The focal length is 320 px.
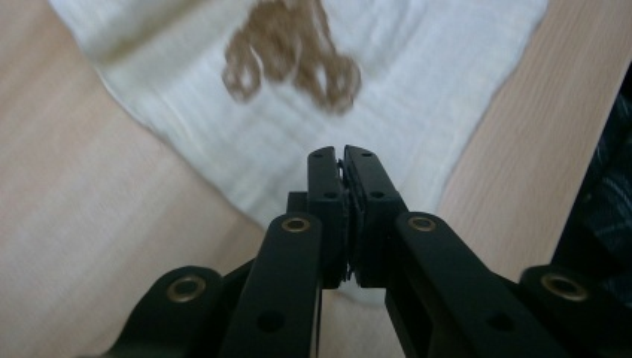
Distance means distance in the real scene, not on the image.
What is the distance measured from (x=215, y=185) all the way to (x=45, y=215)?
58mm

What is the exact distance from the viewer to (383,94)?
0.138 m

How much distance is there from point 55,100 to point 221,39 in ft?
0.217

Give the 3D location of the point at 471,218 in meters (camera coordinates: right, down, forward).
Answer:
(0.063, 0.016, 0.131)

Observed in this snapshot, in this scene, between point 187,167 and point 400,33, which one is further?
point 400,33

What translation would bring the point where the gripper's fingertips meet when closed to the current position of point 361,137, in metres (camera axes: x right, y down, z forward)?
(0.009, -0.019, 0.021)

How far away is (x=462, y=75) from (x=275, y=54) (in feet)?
0.276

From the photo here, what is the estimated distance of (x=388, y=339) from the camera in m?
0.116

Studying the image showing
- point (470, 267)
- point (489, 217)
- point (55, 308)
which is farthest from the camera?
point (489, 217)

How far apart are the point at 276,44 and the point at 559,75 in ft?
0.438

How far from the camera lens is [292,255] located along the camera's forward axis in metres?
0.063

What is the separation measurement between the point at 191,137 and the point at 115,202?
0.115ft

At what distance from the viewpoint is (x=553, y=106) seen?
0.485 feet

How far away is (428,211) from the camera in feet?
0.423

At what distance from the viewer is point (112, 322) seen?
0.107 m

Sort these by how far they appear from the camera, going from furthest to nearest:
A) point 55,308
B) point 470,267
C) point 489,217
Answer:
point 489,217
point 55,308
point 470,267

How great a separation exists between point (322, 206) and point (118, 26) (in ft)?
0.390

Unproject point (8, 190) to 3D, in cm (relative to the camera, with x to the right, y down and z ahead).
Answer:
(-10.7, 0.4, 11.1)

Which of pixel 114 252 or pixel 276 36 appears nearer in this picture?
pixel 114 252

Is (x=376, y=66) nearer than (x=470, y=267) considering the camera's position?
No

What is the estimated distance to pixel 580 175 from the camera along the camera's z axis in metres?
0.142

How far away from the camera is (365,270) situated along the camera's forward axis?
0.263 feet

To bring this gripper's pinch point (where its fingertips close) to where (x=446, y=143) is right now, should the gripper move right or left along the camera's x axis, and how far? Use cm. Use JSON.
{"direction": "right", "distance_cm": 4.5}

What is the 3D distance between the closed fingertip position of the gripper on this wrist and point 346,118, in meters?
0.035

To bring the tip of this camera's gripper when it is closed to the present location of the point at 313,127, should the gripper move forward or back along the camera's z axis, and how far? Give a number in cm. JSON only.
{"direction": "forward", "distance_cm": 1.9}

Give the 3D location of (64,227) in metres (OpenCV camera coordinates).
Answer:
(-0.087, 0.017, 0.111)

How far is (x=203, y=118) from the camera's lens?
0.126 m
